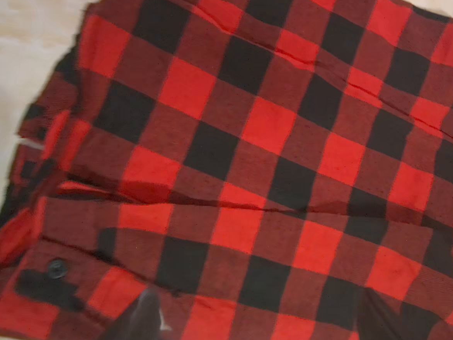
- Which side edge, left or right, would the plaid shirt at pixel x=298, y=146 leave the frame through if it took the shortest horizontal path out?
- Right
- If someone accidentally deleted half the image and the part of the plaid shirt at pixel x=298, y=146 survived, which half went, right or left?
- Left
